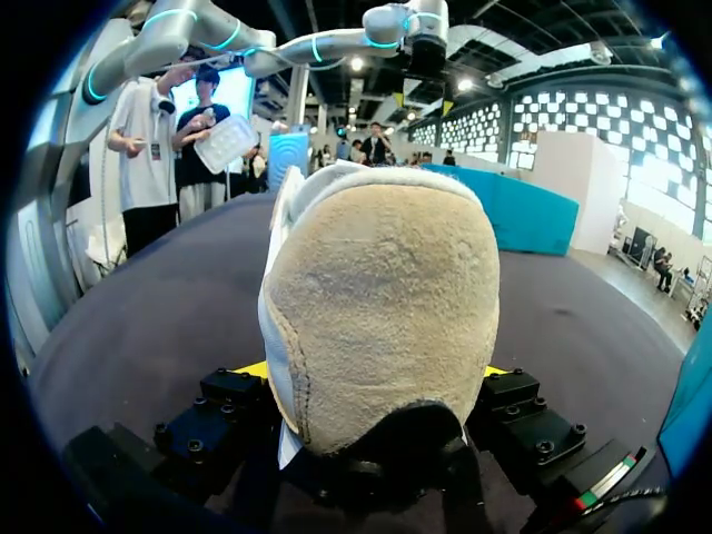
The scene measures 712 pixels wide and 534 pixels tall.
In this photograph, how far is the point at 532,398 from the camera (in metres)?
0.06

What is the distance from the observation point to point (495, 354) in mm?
160

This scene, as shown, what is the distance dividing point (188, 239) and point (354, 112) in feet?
24.09

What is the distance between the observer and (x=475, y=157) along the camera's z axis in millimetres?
6080

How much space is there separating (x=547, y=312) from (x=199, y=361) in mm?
341

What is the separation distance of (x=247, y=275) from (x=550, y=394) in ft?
1.01

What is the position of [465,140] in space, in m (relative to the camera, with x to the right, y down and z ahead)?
(3.021, -4.263, 6.228)

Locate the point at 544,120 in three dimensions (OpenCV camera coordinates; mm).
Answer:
(4563, -4027, 3891)

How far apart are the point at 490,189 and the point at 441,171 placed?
0.20 m

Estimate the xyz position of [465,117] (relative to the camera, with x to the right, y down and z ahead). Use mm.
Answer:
(3148, -5225, 6118)

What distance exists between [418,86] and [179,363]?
7.93 metres

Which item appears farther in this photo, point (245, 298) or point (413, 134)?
point (413, 134)

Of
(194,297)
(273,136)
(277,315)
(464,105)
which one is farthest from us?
(464,105)

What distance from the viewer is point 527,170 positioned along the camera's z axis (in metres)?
4.87

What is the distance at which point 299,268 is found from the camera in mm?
56

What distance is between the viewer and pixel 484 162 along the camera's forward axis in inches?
236.62

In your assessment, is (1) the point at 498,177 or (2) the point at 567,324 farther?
(1) the point at 498,177

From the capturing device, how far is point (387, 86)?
209.44 inches

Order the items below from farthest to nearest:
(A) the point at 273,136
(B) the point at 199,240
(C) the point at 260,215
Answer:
(A) the point at 273,136, (C) the point at 260,215, (B) the point at 199,240

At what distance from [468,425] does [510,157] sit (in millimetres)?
7433

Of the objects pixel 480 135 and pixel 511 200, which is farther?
pixel 480 135

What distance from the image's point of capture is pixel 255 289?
214mm

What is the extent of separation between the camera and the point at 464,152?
6341mm
